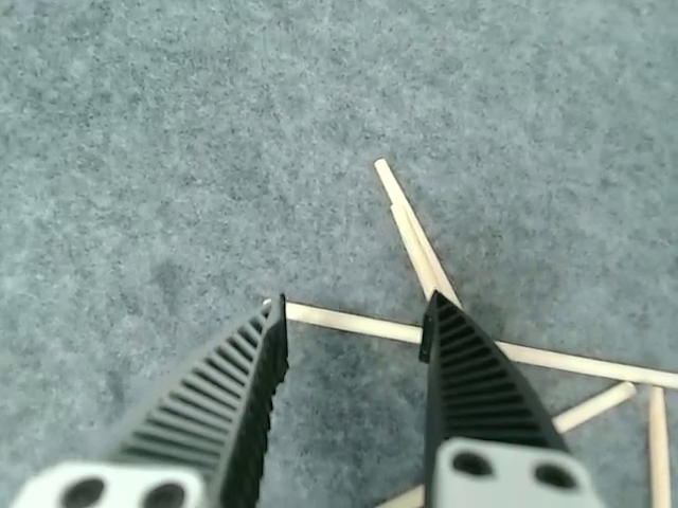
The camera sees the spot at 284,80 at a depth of 186 mm.
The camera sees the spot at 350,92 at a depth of 189 mm.
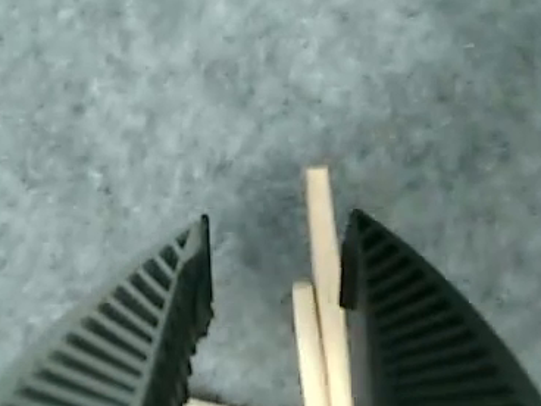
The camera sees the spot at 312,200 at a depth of 146 mm.
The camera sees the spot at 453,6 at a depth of 141 mm.
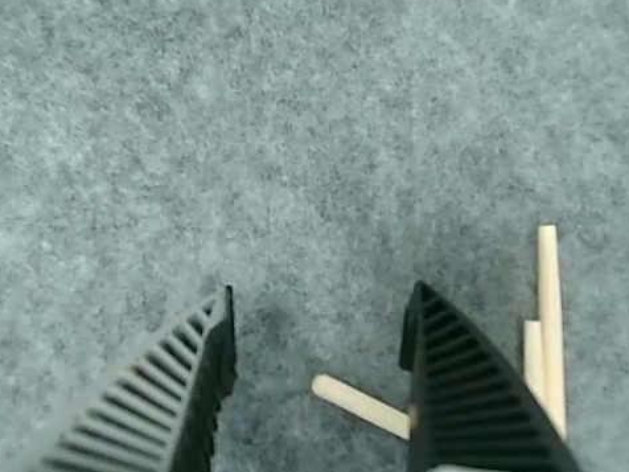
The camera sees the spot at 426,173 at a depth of 163 mm.
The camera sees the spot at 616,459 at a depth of 172 mm.
